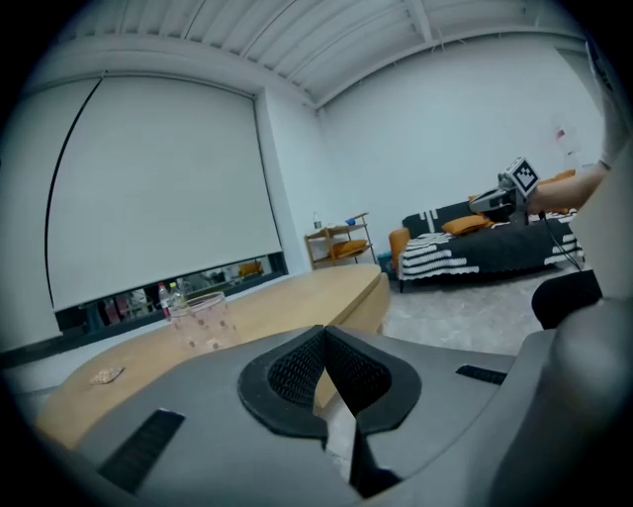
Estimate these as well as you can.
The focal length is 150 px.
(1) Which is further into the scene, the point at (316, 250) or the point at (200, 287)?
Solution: The point at (316, 250)
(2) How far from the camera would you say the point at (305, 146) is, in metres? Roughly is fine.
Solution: 1.5 m
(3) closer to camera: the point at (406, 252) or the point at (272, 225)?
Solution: The point at (406, 252)
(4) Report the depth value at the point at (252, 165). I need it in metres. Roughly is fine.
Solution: 1.2 m
